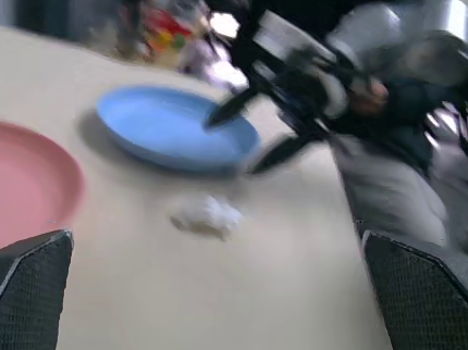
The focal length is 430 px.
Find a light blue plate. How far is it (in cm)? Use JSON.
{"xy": [156, 123], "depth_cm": 50.4}
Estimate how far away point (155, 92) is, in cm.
56.8
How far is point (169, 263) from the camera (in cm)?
31.8
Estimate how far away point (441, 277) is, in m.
0.072
